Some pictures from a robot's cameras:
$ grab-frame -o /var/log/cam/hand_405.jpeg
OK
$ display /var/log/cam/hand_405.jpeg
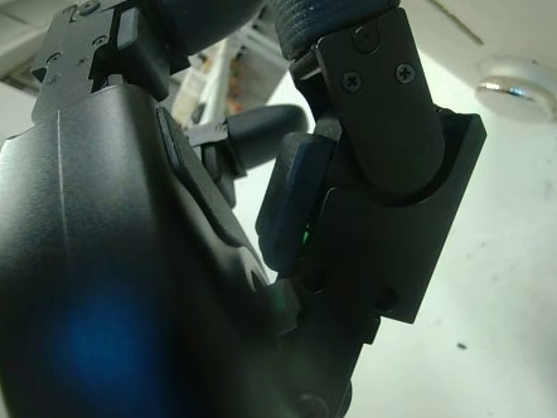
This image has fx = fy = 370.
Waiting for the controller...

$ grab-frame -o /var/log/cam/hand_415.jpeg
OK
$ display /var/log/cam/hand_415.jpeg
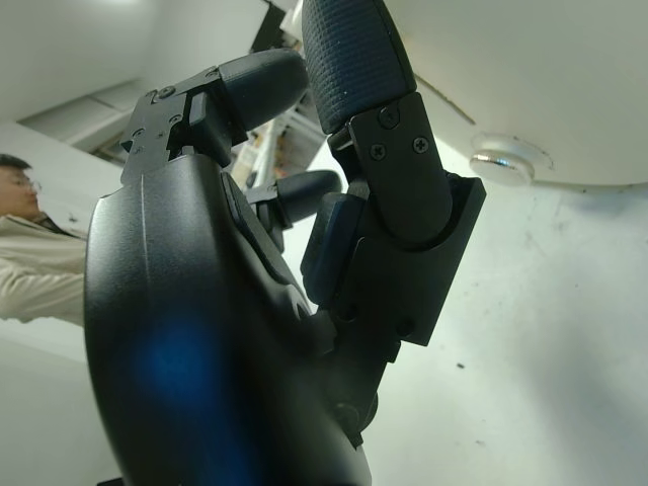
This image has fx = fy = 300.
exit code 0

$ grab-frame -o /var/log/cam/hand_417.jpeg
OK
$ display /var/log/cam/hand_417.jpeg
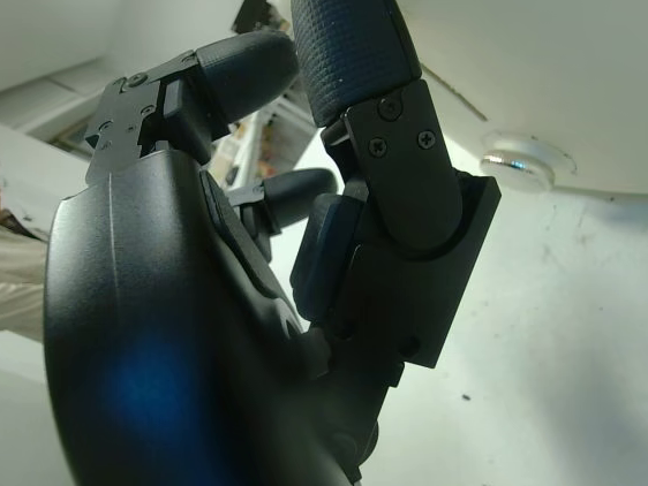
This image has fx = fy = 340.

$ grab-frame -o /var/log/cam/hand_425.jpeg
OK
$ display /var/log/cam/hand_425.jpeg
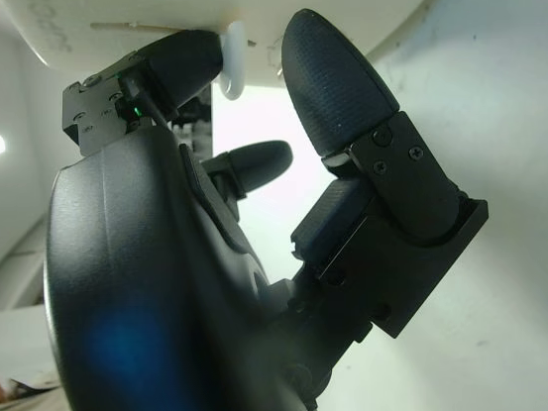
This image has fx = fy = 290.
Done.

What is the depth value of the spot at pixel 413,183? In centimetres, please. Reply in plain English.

Estimated at 7 cm.

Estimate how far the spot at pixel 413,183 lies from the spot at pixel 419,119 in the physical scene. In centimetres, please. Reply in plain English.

Close to 9 cm.

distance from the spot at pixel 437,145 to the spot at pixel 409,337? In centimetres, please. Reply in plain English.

It's about 11 cm.

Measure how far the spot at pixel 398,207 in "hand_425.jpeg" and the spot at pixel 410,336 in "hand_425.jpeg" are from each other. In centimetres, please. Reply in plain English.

Straight line: 13 cm.

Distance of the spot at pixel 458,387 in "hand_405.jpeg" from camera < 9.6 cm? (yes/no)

no

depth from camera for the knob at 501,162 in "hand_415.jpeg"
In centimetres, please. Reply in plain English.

Roughly 16 cm from the viewpoint.

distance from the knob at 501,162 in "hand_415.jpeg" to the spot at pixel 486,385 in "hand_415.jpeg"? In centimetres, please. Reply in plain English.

~13 cm

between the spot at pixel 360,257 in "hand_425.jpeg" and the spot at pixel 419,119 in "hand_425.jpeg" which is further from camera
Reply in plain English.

The spot at pixel 419,119 in "hand_425.jpeg", by depth.

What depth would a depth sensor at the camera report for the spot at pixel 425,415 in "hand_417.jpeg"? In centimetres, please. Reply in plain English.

That's 22 cm.

